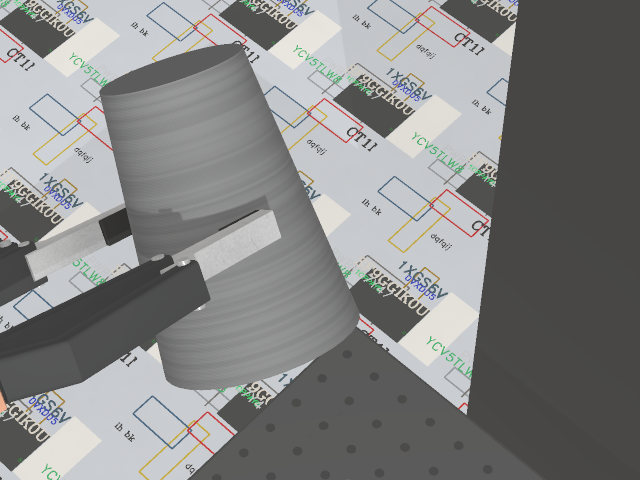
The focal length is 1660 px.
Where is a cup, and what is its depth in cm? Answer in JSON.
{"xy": [206, 180], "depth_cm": 59.1}
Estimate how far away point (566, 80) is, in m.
0.83
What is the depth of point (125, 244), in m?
2.01
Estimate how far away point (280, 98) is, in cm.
211.9
